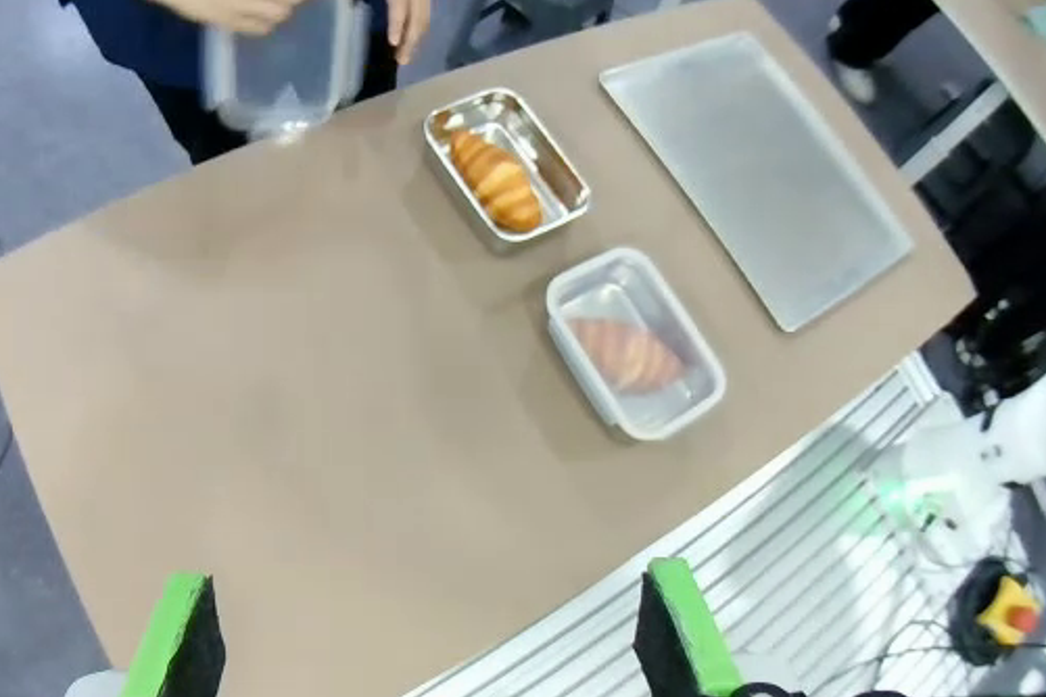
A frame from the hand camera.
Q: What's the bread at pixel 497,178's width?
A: Around 58 mm across.
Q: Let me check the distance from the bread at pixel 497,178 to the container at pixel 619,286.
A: Close to 177 mm.
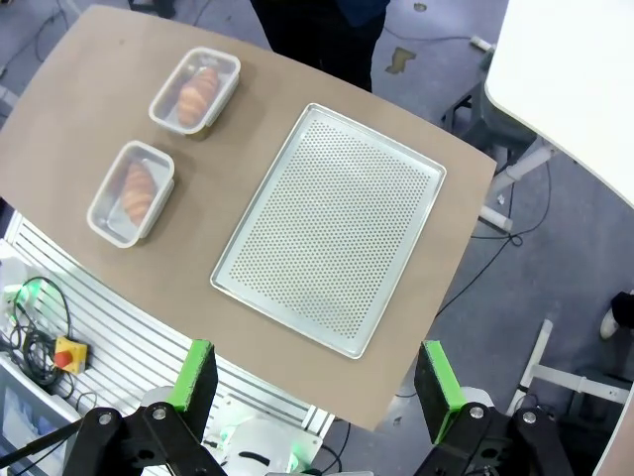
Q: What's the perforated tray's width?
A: Around 306 mm across.
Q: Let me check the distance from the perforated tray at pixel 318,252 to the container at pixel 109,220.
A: Close to 430 mm.
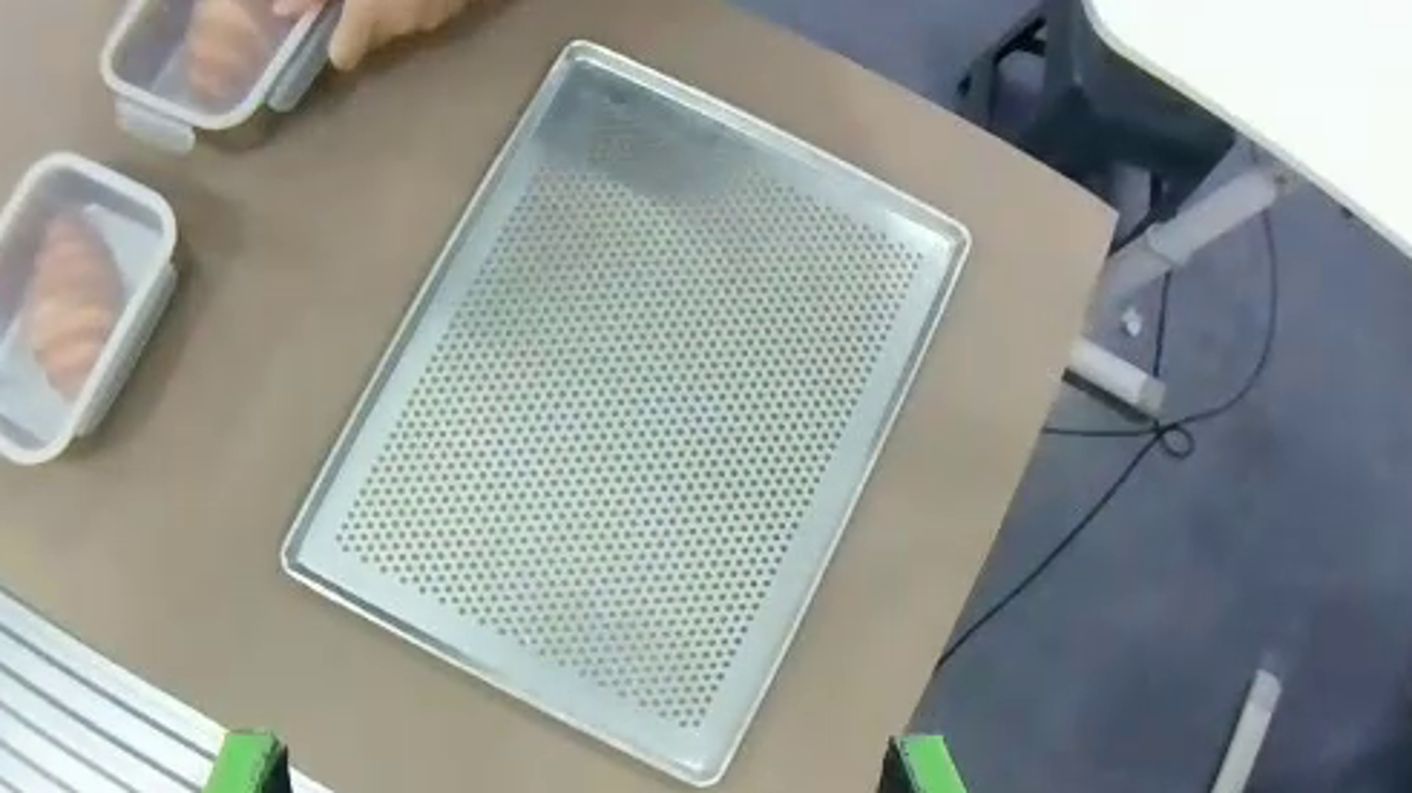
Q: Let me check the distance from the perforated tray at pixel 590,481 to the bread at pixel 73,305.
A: Close to 367 mm.
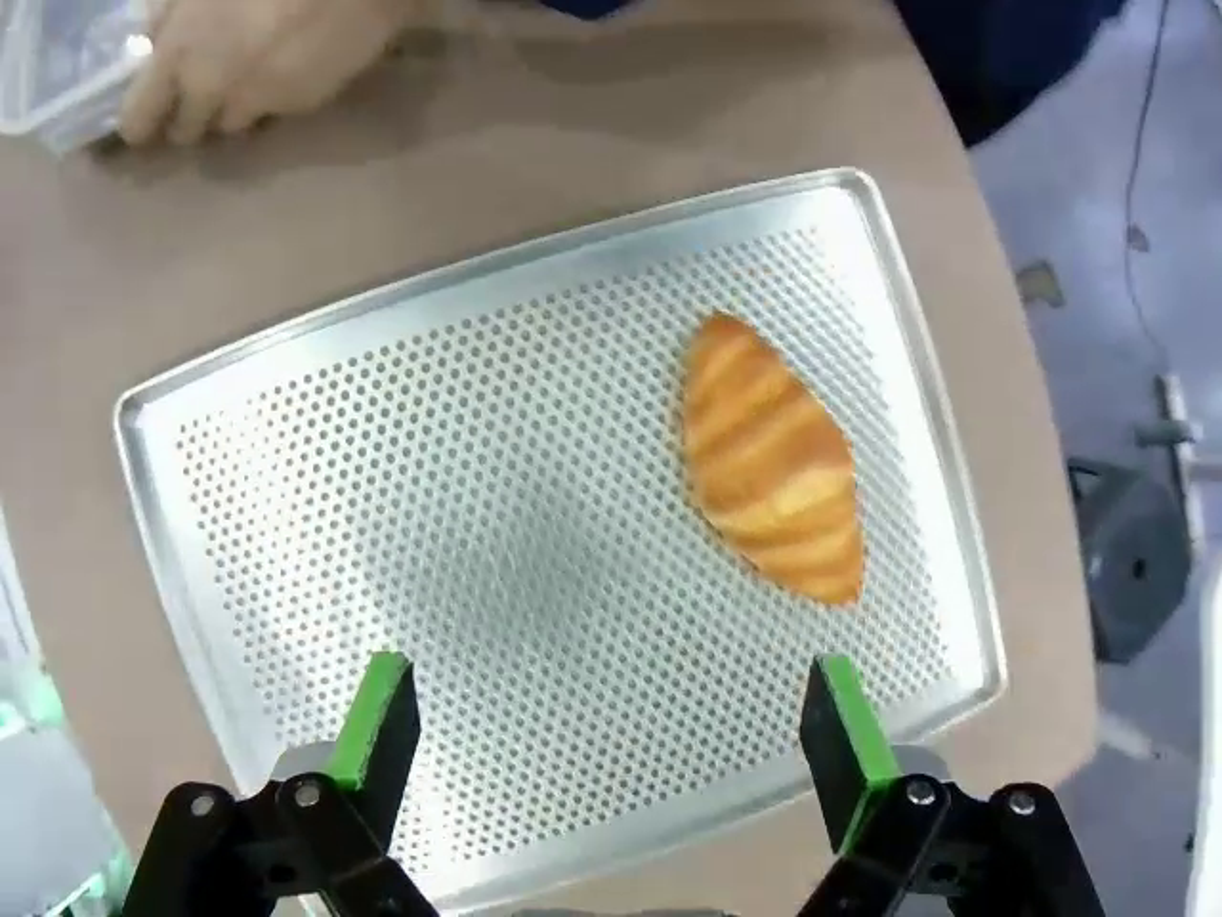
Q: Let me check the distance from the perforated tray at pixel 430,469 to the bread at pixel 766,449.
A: Close to 151 mm.
